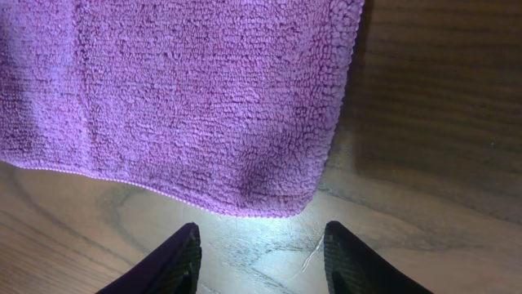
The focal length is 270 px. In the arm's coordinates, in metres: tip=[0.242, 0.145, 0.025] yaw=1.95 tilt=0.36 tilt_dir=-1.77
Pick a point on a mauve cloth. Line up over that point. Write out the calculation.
Mauve cloth: pixel (171, 96)
Going straight down, the gripper lands at: (272, 216)
Offset right in the image ≈ -0.049 m
Offset up in the image ≈ 0.050 m
Image right, in the arm's axes = (cos(yaw), sin(yaw)) = (cos(1.95), sin(1.95)) = (-0.370, 0.929)
Image up, in the arm's axes = (-sin(yaw), cos(yaw)) = (-0.929, -0.370)
Move = offset right × image right + offset up × image up = -0.049 × (-0.370, 0.929) + 0.050 × (-0.929, -0.370) = (-0.028, -0.064) m
Target = tip + move = (0.242, 0.145) + (-0.028, -0.064) = (0.214, 0.081) m
Length of the move = √((-0.028)² + (-0.064)²) = 0.070 m
Lined up to begin with (within 0.02 m)? 0.070 ≥ 0.02, so no
